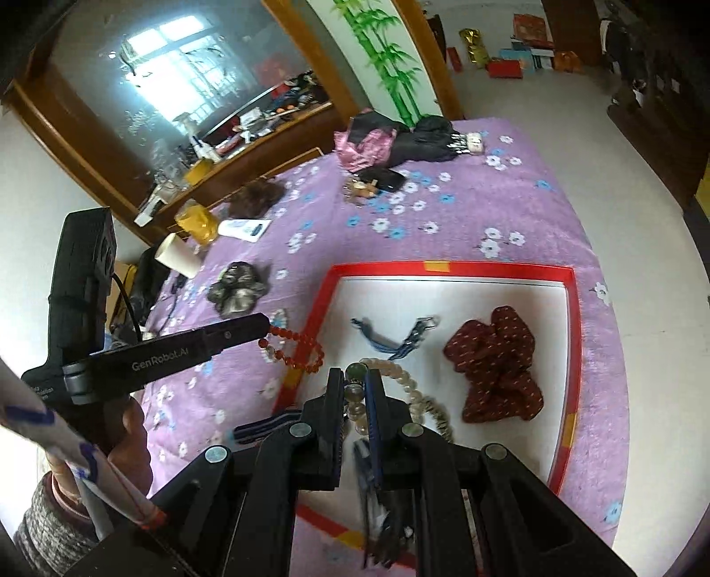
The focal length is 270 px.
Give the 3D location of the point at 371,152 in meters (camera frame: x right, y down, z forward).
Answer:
(0.034, -0.249, 0.393)

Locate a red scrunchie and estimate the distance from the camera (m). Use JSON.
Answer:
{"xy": [497, 364], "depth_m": 0.177}

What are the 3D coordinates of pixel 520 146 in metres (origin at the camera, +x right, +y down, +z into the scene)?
(0.272, -0.255, 0.317)

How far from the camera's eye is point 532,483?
0.046 meters

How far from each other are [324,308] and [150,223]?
4.860 ft

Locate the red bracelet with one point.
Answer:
(295,349)

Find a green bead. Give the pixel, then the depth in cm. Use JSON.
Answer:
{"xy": [355, 371], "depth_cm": 12.8}

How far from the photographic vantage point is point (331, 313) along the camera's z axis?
314 mm

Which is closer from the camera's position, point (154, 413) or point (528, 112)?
point (154, 413)

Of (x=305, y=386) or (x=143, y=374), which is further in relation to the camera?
(x=305, y=386)

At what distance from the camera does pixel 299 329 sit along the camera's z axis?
33.7 cm

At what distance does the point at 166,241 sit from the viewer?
51.9 centimetres

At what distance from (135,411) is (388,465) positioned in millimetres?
150

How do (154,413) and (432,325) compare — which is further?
(154,413)

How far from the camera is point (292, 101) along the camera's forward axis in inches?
26.20

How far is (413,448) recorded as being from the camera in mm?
68

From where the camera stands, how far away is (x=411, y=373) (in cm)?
23.6

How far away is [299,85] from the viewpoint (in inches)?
25.55

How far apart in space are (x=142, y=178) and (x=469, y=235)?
159.6cm

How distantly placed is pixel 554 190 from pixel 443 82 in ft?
1.376

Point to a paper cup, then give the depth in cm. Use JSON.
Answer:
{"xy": [178, 260], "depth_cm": 52.1}
